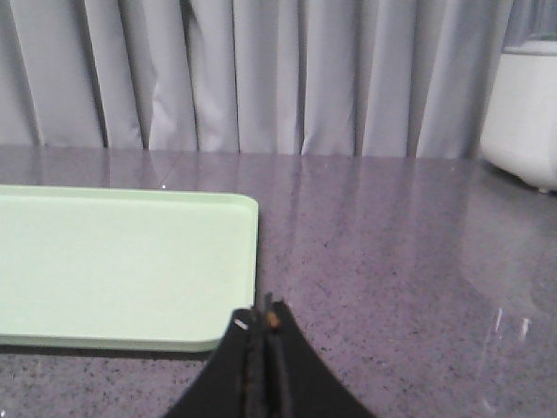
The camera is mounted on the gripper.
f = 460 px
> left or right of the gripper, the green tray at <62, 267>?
Hmm, left.
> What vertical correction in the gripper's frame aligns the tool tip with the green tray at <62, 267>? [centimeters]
It's 9.6 cm down in the gripper's frame.
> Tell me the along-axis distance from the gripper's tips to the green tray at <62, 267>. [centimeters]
22.9 cm in the pointing direction.
